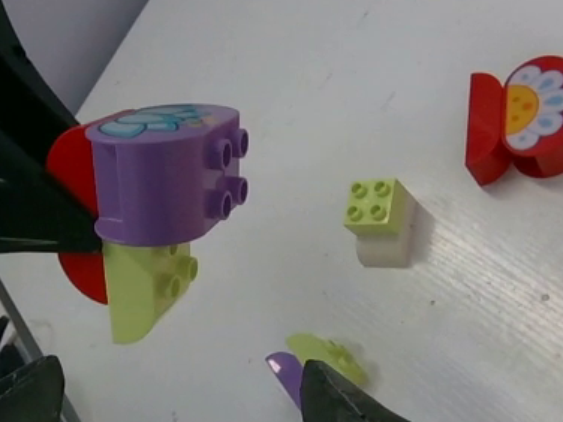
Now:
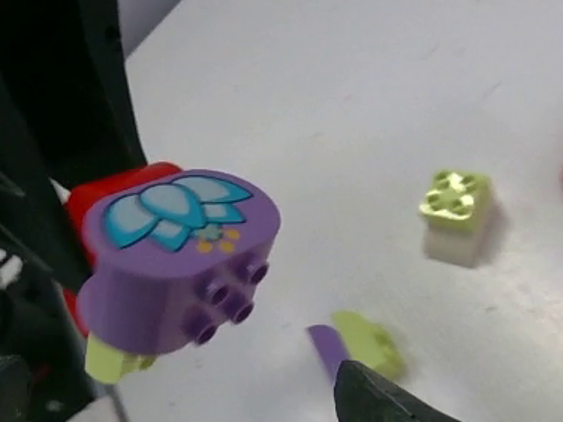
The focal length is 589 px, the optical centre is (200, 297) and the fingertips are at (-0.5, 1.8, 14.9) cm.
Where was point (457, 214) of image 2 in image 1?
[377, 220]
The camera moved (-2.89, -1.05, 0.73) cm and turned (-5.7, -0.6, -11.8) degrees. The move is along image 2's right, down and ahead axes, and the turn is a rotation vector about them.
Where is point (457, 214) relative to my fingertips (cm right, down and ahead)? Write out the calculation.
Same point in image 1: (377, 220)
Lens distortion: small
Without the rotation = (377, 220) rotated by (5.7, 0.6, 11.8) degrees = (405, 199)
Parallax in x = 405 - 457 = -52 px
Pixels from centre = 405 - 200 = 205 px
Depth = (focal length · move right - pixels from centre · move ahead) / parallax = (589 · (-2.89) - 205 · 0.73) / (-52) = (-1702.21 - 149.65) / (-52) = -1851.86 / (-52) = 35.6 cm
Right of the camera = (x - centre x) · depth / focal length = (457 - 200) · 35.6 / 589 = 15.5 cm
Down from the camera = (y - centre y) · depth / focal length = (214 - 297) · 35.6 / 589 = -5.0 cm
Offset = (right, down, depth) - fingertips = (15.5, -5.0, 35.6) - (-0.5, 1.8, 14.9) = (16.0, -6.8, 20.7) cm
Would closing now pinch that exact spot? no
